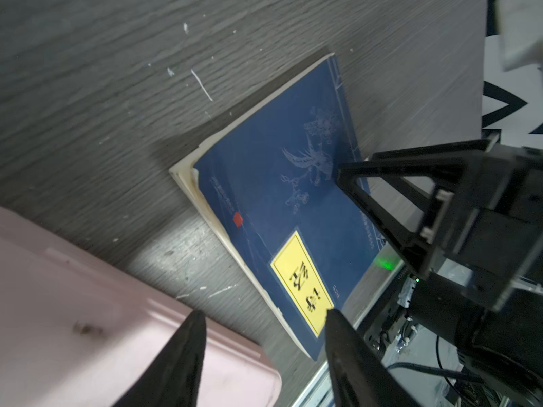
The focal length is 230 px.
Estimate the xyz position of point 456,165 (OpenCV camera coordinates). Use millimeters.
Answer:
(91, -18, 117)

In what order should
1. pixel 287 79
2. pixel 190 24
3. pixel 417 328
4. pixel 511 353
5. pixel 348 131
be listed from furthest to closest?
1. pixel 417 328
2. pixel 511 353
3. pixel 348 131
4. pixel 287 79
5. pixel 190 24

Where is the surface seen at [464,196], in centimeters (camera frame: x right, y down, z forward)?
(8.9, -0.3, 11.0)

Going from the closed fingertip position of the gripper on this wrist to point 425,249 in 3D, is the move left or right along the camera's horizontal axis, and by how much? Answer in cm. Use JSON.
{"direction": "right", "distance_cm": 8.7}

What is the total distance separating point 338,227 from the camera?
197 mm

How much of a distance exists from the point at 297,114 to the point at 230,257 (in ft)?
0.33

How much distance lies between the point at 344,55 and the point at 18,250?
21.4 cm

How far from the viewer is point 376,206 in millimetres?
145

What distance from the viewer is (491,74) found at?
0.37 metres

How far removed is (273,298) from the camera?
0.16 m

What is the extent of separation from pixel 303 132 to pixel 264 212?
5.7 cm

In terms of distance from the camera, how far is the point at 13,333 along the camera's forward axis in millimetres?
75

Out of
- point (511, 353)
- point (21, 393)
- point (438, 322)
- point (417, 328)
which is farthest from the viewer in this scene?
point (417, 328)

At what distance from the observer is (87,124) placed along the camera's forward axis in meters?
0.10

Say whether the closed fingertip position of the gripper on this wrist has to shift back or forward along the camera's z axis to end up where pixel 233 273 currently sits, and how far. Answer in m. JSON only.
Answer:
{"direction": "forward", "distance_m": 0.064}

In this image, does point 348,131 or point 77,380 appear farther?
point 348,131

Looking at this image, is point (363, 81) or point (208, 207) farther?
point (363, 81)

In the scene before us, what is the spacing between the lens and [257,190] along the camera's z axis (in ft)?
0.46

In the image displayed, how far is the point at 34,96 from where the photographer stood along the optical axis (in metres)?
0.08

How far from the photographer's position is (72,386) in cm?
8.9

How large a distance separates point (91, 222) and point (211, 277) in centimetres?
7.4

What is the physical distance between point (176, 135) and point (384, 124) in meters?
0.20

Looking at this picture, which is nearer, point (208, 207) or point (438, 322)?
point (208, 207)

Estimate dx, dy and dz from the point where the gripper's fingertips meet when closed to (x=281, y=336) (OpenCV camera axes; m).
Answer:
(0.014, 0.061, 0.109)

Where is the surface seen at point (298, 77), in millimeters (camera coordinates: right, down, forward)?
(18, -80, 153)

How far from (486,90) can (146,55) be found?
515 millimetres

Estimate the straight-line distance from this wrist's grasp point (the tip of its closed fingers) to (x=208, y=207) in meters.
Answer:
0.06
